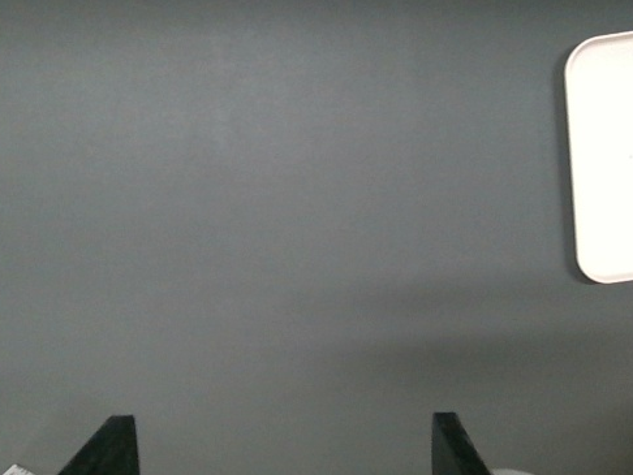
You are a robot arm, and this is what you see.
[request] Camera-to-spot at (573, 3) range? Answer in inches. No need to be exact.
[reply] 21 inches
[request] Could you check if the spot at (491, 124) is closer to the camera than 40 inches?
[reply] yes
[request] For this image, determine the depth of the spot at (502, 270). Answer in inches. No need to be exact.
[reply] 23 inches
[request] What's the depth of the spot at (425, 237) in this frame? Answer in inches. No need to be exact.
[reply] 23 inches
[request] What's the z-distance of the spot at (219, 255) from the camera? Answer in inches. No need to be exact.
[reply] 23 inches
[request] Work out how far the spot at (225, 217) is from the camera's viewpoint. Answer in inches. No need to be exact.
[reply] 23 inches
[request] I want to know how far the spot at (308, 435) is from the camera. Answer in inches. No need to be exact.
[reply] 24 inches
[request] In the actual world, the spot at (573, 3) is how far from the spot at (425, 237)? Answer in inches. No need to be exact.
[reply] 11 inches
